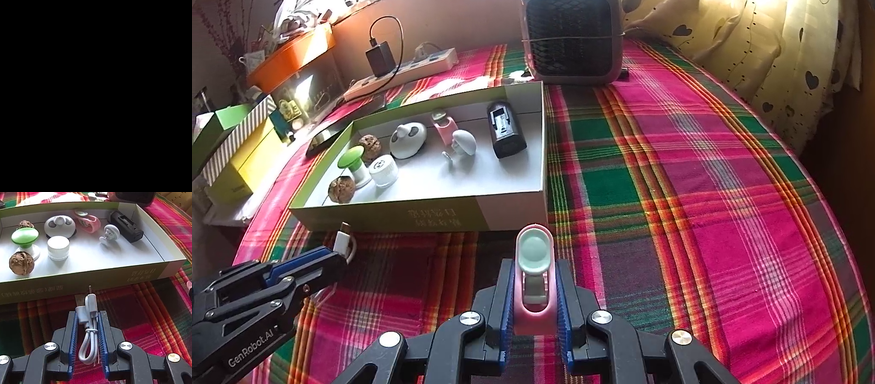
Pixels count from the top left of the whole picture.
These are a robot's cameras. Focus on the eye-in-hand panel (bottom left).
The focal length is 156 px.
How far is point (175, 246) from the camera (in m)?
0.189
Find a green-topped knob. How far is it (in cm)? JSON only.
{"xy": [24, 237], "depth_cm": 16.4}
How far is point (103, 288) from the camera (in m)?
0.168
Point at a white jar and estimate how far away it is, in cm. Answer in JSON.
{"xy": [58, 248], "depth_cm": 17.7}
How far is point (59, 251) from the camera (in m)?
0.179
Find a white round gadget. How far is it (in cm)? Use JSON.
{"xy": [59, 226], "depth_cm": 20.8}
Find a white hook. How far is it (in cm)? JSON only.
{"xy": [109, 234], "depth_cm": 21.4}
